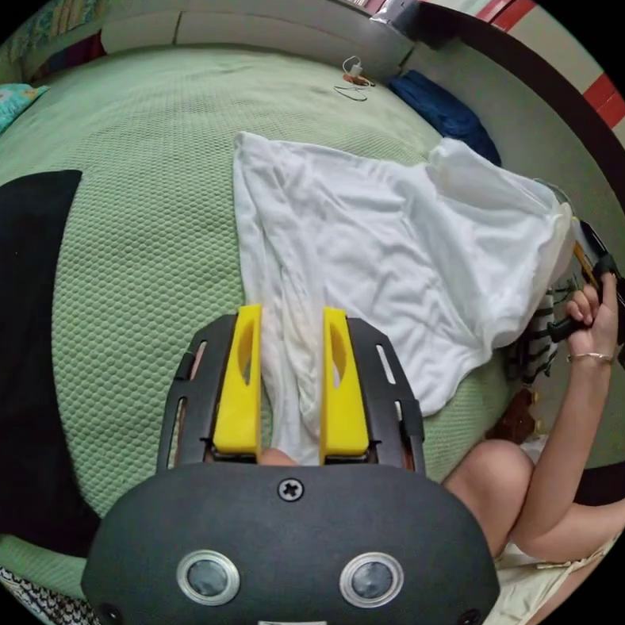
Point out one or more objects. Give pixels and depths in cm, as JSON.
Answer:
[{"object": "white t-shirt", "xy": [387, 244], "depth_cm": 32.1}, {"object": "green bed", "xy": [148, 197], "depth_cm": 21.0}]

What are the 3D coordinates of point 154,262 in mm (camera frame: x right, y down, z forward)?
(-165, -54, 195)

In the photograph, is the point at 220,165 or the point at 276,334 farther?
the point at 220,165

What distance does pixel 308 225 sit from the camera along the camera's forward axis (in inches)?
11.35

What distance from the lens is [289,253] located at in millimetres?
263

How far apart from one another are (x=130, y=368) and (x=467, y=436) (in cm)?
49.6

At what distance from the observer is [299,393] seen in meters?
0.214

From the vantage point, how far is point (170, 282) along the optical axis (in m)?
0.197

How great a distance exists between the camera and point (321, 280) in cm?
26.5

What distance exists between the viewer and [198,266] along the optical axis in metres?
0.215

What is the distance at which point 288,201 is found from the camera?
0.290m

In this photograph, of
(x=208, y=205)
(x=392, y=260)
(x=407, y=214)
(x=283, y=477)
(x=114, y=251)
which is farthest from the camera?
(x=407, y=214)

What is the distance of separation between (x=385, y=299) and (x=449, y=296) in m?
0.140

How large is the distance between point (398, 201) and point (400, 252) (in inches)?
4.70

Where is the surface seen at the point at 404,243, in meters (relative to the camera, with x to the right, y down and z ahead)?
(0.148, -0.111, 0.336)

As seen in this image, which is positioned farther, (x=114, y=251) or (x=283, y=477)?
(x=114, y=251)

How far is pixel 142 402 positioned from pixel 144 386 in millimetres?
15

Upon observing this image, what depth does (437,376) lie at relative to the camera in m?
0.284
